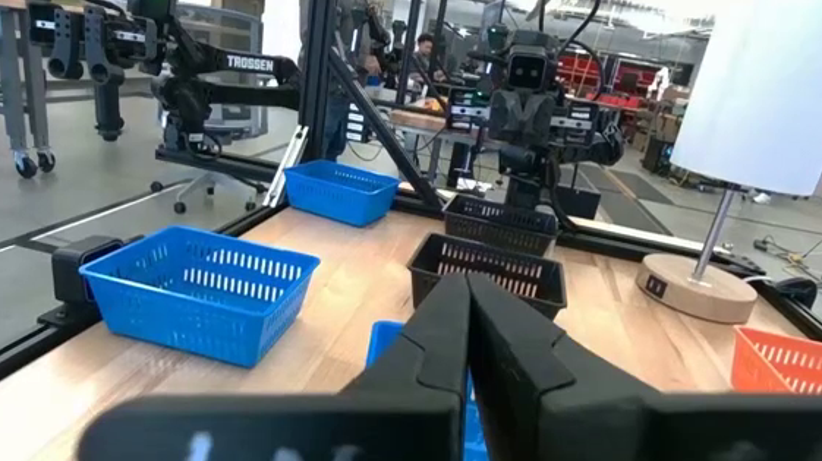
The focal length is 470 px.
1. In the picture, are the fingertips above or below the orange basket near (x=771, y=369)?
In the picture, the fingertips are above the orange basket near (x=771, y=369).
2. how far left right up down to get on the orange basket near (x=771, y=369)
Roughly 26.7 centimetres to the right and 18.8 centimetres down.
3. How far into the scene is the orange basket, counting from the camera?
The depth is 37.6 centimetres.
